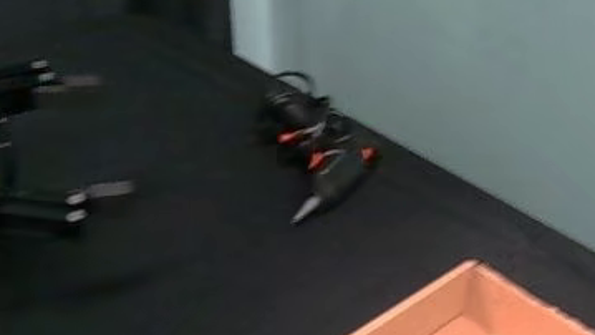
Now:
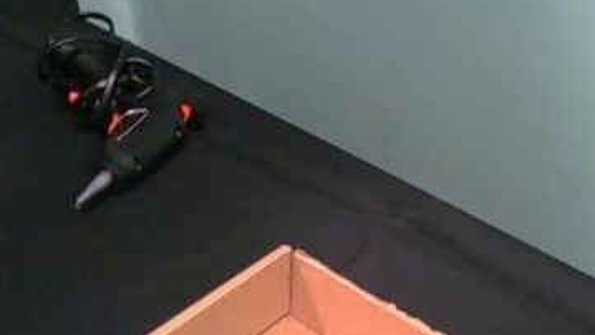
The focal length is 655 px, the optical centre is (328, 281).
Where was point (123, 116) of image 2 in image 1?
[323, 155]
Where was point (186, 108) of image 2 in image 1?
[367, 151]
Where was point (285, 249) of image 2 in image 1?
[470, 264]
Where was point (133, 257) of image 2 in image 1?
[338, 263]
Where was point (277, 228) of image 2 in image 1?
[445, 248]
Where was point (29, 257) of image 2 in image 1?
[262, 257]
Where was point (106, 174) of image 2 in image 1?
[315, 199]
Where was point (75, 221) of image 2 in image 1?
[291, 233]
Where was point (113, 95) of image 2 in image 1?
[318, 139]
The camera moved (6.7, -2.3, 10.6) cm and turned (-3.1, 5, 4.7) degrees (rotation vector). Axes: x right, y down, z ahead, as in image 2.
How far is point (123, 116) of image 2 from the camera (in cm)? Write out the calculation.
Same point in image 1: (323, 155)
Lens distortion: small
With the camera's turn undone = (323, 155) rotated by (3.1, -5, -4.7) degrees = (253, 120)
Parallax in x = 253 - 123 = 130 px
Pixels from centre = 253 - 328 = -75 px
Depth = (focal length * move right - pixels from centre * move ahead) / parallax = (655 * 6.7 - (-75) * 10.6) / 130 = (4388.5 - (-795)) / 130 = 5183.5 / 130 = 39.9 cm
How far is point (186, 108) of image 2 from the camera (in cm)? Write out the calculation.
Same point in image 1: (367, 151)
Lens distortion: small
With the camera's turn undone = (367, 151) rotated by (3.1, -5, -4.7) degrees = (298, 113)
Parallax in x = 298 - 186 = 112 px
Pixels from centre = 298 - 328 = -30 px
Depth = (focal length * move right - pixels from centre * move ahead) / parallax = (655 * 6.7 - (-30) * 10.6) / 112 = (4388.5 - (-318)) / 112 = 4706.5 / 112 = 42.0 cm
